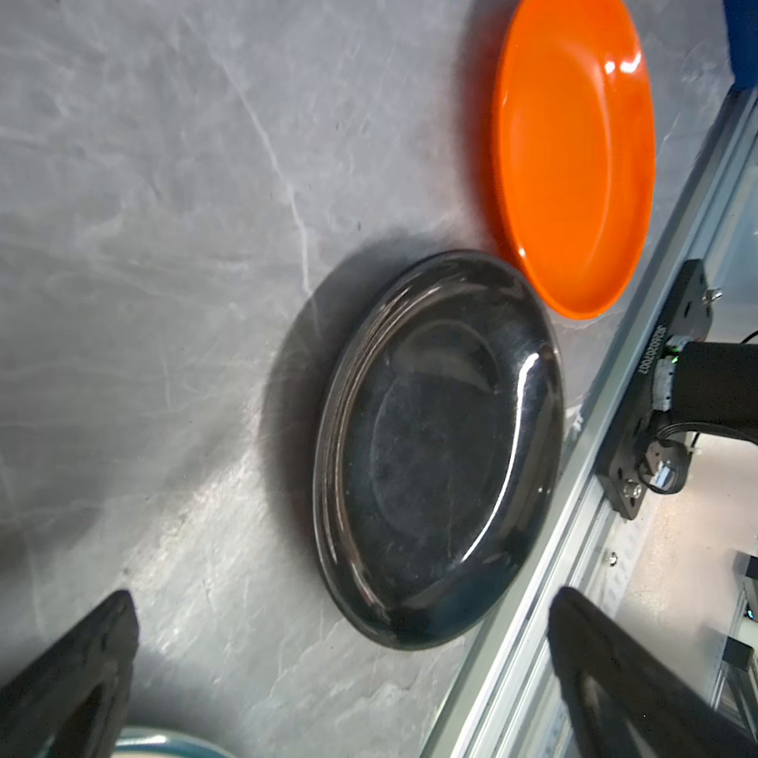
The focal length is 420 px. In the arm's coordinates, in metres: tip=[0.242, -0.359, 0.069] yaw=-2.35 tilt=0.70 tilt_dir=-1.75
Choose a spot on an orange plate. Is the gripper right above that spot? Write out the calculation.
Orange plate: pixel (574, 150)
Where the gripper would land: (244, 524)
Gap right in the picture ~ 0.188 m
Gap up in the picture ~ 0.149 m
Picture right, in the arm's axes = (cos(yaw), sin(yaw)) = (cos(-2.35), sin(-2.35)) = (-0.703, -0.711)
Picture up, in the arm's axes = (-sin(yaw), cos(yaw)) = (0.711, -0.703)
Move = gap right * picture right + gap up * picture up = 0.188 * (-0.703, -0.711) + 0.149 * (0.711, -0.703) = (-0.026, -0.238) m
Target = tip + move = (0.242, -0.359) + (-0.026, -0.238) = (0.216, -0.597) m
Length of the move = sqrt((-0.026)**2 + (-0.238)**2) = 0.239 m
Lined up (within 0.02 m)? 0.239 >= 0.02, so no
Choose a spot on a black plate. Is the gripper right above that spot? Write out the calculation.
Black plate: pixel (437, 452)
Where the gripper would land: (244, 524)
Gap right in the picture ~ 0.090 m
Gap up in the picture ~ 0.009 m
Picture right, in the arm's axes = (cos(yaw), sin(yaw)) = (cos(-2.35), sin(-2.35)) = (-0.703, -0.711)
Picture up, in the arm's axes = (-sin(yaw), cos(yaw)) = (0.711, -0.703)
Move = gap right * picture right + gap up * picture up = 0.090 * (-0.703, -0.711) + 0.009 * (0.711, -0.703) = (-0.057, -0.070) m
Target = tip + move = (0.242, -0.359) + (-0.057, -0.070) = (0.185, -0.429) m
Length of the move = sqrt((-0.057)**2 + (-0.070)**2) = 0.090 m
Lined up (within 0.02 m)? 0.090 >= 0.02, so no
